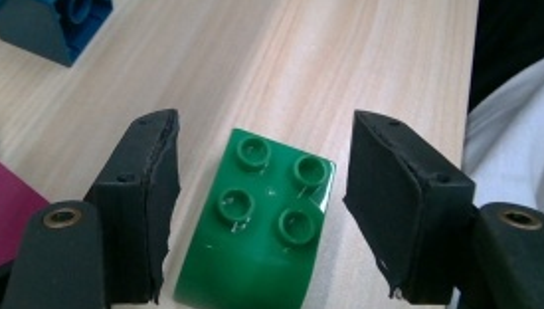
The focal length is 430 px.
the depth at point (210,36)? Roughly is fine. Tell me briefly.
Roughly 162 mm from the viewpoint.
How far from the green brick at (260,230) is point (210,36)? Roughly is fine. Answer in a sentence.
The distance is about 84 mm.
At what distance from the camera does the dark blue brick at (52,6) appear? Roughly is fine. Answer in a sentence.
The camera is 118 mm from the dark blue brick at (52,6).
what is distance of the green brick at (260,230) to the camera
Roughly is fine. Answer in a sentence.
The camera is 114 mm from the green brick at (260,230).
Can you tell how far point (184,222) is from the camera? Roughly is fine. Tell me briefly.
Somewhere near 130 mm.
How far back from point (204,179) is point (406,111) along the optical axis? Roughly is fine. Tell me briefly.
Around 28 mm, I think.
